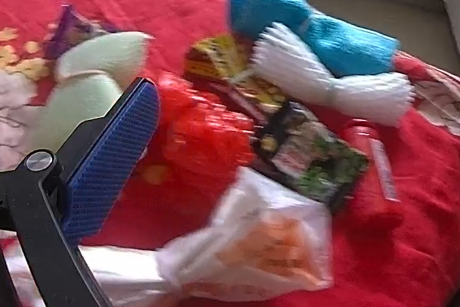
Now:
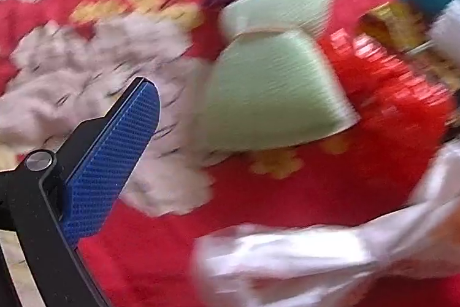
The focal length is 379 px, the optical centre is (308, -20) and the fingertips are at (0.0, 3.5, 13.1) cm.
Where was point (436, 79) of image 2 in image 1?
[251, 105]
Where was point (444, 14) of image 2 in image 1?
[261, 41]
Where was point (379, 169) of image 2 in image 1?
[183, 196]
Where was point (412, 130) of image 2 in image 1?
[203, 157]
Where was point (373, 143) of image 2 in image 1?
[172, 172]
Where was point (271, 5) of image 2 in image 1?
[88, 52]
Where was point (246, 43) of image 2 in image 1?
[62, 88]
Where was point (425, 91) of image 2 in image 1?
[214, 120]
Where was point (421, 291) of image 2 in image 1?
out of view
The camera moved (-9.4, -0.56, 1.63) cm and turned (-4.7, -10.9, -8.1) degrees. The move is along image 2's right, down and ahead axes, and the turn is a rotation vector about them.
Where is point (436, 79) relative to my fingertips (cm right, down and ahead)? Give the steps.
Same point in image 1: (251, 105)
Lens distortion: too large to triangulate
Depth by eye ≈ 26.4 cm
Right of the camera ≈ 9.5 cm
Down from the camera ≈ 7.4 cm
From the fingertips = (right, down, depth) - fingertips = (9.5, 7.4, 26.4) - (0.0, 3.5, 13.1) = (9.5, 3.9, 13.3) cm
Would the fingertips close on that exact spot? no
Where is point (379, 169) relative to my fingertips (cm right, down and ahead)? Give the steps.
Same point in image 1: (183, 196)
Lens distortion: too large to triangulate
Depth by eye ≈ 19.5 cm
Right of the camera ≈ 4.1 cm
Down from the camera ≈ 10.8 cm
From the fingertips = (right, down, depth) - fingertips = (4.1, 10.8, 19.5) - (0.0, 3.5, 13.1) = (4.1, 7.3, 6.4) cm
Would the fingertips close on that exact spot? no
